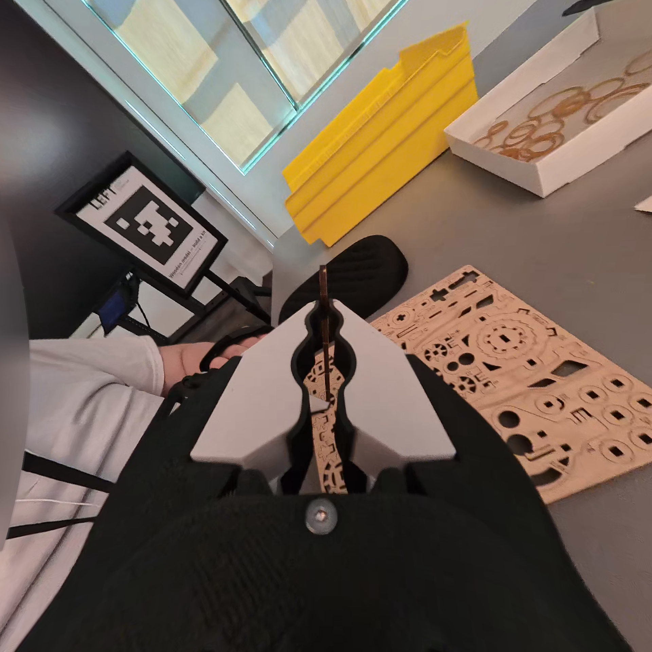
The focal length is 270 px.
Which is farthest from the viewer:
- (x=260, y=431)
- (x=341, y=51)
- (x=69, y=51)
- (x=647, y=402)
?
(x=341, y=51)

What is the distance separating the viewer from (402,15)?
78.65 inches

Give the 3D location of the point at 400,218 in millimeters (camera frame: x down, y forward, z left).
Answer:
(-142, 360, -98)

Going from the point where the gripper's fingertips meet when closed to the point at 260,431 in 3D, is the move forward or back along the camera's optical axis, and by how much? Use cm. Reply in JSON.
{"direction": "back", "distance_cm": 8.3}

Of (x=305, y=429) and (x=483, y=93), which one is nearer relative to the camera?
(x=305, y=429)

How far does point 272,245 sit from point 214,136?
0.992 meters

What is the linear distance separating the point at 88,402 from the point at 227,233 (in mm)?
2517

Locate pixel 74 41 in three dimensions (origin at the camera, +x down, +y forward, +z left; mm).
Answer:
(-1887, 1815, 1669)

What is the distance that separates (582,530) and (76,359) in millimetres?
543

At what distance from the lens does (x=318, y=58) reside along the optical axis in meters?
2.126

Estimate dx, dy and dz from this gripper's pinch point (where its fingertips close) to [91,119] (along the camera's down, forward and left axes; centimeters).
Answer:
(-75.5, 86.6, 87.3)

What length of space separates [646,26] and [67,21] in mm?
3095

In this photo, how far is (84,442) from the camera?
0.309 m

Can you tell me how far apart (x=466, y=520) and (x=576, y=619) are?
0.058 ft

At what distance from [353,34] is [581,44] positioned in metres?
2.595

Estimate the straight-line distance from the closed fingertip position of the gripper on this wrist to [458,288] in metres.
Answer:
0.139

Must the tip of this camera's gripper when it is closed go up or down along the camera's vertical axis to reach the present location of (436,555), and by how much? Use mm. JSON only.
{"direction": "down", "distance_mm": 51}

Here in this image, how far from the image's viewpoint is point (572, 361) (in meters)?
0.155

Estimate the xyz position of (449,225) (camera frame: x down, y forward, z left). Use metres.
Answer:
(-0.107, 0.290, -0.131)

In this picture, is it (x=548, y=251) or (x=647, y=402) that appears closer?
(x=647, y=402)

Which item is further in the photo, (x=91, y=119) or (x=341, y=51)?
(x=341, y=51)

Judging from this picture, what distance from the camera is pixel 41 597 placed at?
22.6 cm

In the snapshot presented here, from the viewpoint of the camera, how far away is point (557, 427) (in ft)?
0.467

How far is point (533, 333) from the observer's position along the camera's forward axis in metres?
0.175

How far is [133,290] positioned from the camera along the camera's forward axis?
1481 millimetres

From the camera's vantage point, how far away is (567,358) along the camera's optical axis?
0.156 meters

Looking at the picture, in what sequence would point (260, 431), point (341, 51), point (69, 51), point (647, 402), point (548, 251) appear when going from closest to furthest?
point (260, 431) → point (647, 402) → point (548, 251) → point (69, 51) → point (341, 51)
